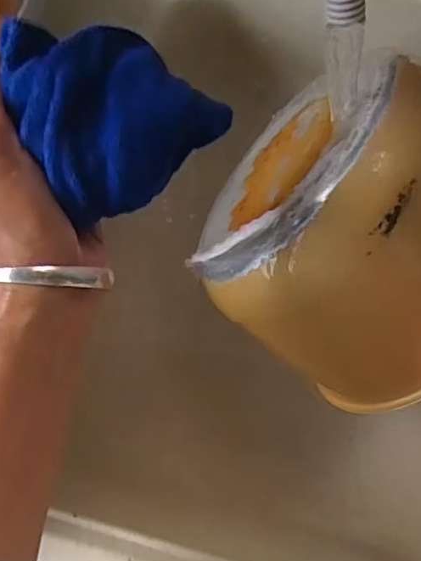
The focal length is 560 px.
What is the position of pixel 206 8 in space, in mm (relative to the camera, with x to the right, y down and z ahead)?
(1, -229, 554)

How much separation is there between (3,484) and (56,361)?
0.06 metres

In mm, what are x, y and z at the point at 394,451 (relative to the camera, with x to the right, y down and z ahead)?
(194, 180, 558)

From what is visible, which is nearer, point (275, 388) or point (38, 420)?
point (38, 420)

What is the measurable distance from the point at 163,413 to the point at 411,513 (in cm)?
28.7

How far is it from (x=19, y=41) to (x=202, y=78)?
1.155 ft

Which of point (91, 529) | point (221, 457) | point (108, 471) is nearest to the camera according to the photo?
point (91, 529)

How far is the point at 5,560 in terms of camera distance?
0.867 ft

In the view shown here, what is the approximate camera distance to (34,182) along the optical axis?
0.25 m

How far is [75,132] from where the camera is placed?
0.804ft

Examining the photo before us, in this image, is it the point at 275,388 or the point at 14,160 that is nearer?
the point at 14,160

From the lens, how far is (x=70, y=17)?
0.56 metres

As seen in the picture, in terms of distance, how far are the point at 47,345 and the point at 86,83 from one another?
4.20 inches

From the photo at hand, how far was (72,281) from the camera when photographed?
0.889 ft

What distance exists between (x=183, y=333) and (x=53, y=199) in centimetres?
39.3

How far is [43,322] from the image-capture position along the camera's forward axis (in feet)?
0.83

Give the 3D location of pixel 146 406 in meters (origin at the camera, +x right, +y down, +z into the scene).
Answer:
(-0.070, 0.142, 0.619)

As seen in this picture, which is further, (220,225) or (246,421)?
(246,421)

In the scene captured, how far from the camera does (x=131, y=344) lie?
626 mm

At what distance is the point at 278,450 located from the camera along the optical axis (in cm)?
60.2

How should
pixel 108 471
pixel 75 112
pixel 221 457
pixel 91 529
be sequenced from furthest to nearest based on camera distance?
pixel 221 457, pixel 108 471, pixel 91 529, pixel 75 112

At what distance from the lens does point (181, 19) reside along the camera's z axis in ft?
1.83

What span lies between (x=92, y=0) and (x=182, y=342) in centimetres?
31.8
